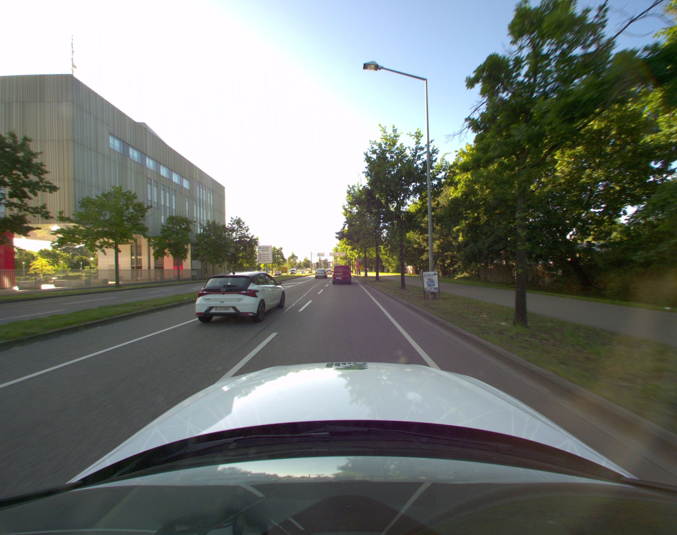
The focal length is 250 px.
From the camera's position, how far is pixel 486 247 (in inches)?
580

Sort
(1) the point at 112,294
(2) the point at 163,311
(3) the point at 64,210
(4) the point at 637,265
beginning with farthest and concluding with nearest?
(3) the point at 64,210 → (1) the point at 112,294 → (4) the point at 637,265 → (2) the point at 163,311

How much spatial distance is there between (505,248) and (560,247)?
8.39 ft

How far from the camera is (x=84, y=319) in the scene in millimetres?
6711

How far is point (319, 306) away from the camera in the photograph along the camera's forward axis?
10.1m

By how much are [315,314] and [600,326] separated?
7025 millimetres

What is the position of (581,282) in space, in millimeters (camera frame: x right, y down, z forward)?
(14940, 1021, 15891)

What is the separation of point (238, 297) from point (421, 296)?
27.0 ft

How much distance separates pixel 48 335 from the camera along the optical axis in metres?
5.62

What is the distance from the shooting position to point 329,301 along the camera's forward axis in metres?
11.4

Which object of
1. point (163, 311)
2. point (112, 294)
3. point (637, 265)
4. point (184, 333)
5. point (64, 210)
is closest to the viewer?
point (184, 333)

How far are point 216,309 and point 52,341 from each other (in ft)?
10.8

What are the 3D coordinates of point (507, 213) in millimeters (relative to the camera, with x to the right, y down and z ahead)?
(8737, -2770, 13462)

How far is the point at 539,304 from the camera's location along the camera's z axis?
8280mm

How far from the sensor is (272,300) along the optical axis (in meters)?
8.40

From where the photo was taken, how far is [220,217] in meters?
63.2

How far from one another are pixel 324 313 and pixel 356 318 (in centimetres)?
137

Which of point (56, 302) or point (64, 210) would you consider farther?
point (64, 210)

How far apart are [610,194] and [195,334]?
17458mm

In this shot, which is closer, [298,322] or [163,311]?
[298,322]

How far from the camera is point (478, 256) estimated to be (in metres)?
17.5

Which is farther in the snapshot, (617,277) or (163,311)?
(617,277)

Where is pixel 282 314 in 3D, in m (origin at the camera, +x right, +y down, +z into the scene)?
(-1.96, 1.56, 8.21)
